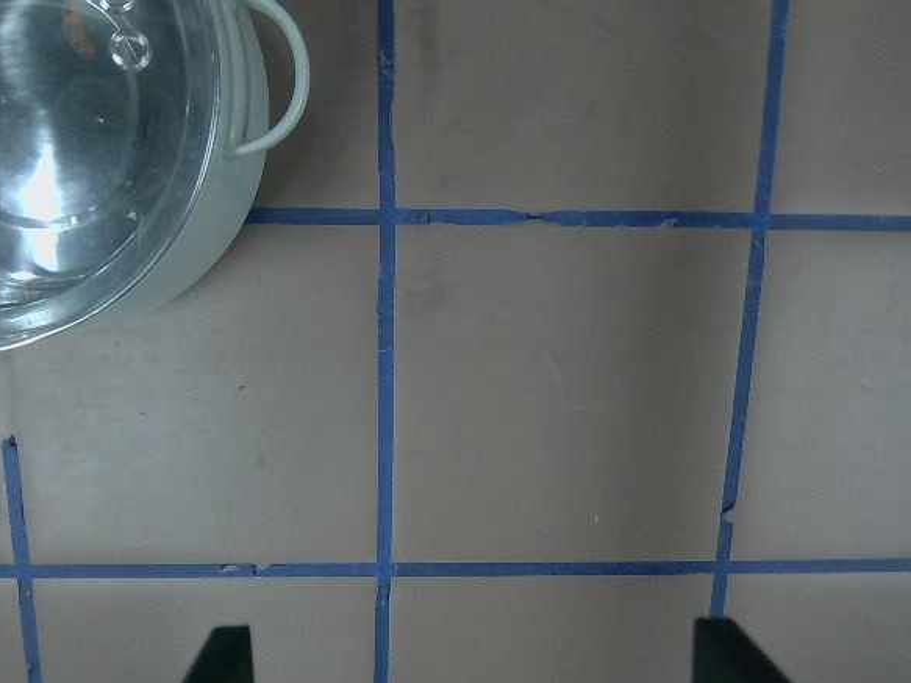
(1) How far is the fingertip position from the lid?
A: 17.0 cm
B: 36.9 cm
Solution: B
